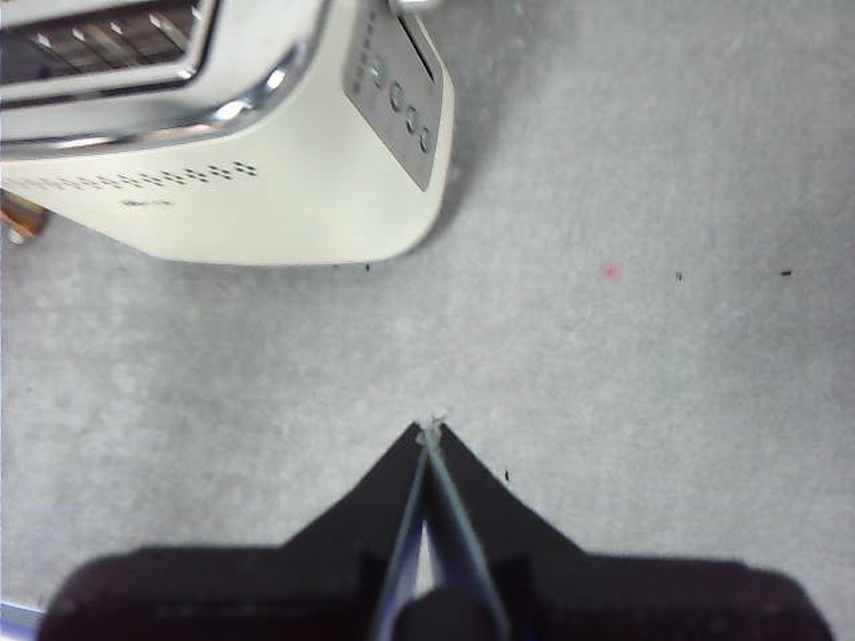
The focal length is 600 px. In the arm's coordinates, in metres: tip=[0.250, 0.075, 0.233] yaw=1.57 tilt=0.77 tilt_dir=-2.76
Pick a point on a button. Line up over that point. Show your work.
Button: pixel (396, 96)
Where the gripper would land: (572, 489)
Gap right in the image ≈ -0.061 m
Gap up in the image ≈ 0.187 m
Image right, in the arm's axes = (cos(yaw), sin(yaw)) = (cos(1.57), sin(1.57)) = (0.001, 1.000)
Image up, in the arm's axes = (-sin(yaw), cos(yaw)) = (-1.000, 0.001)
Move = gap right × image right + gap up × image up = -0.061 × (0.001, 1.000) + 0.187 × (-1.000, 0.001) = (-0.187, -0.061) m
Target = tip + move = (0.250, 0.075) + (-0.187, -0.061) = (0.063, 0.014) m
Length of the move = √((-0.187)² + (-0.061)²) = 0.197 m
Lined up before moving (within 0.02 m)? 0.197 ≥ 0.02, so no
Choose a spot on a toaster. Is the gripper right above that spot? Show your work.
Toaster: pixel (259, 132)
Where the gripper would land: (572, 489)
Gap right in the image ≈ -0.095 m
Gap up in the image ≈ 0.133 m
Image right, in the arm's axes = (cos(yaw), sin(yaw)) = (cos(1.57), sin(1.57)) = (0.001, 1.000)
Image up, in the arm's axes = (-sin(yaw), cos(yaw)) = (-1.000, 0.001)
Move = gap right × image right + gap up × image up = -0.095 × (0.001, 1.000) + 0.133 × (-1.000, 0.001) = (-0.133, -0.095) m
Target = tip + move = (0.250, 0.075) + (-0.133, -0.095) = (0.117, -0.020) m
Length of the move = √((-0.133)² + (-0.095)²) = 0.163 m
Lined up (within 0.02 m)? 0.163 ≥ 0.02, so no
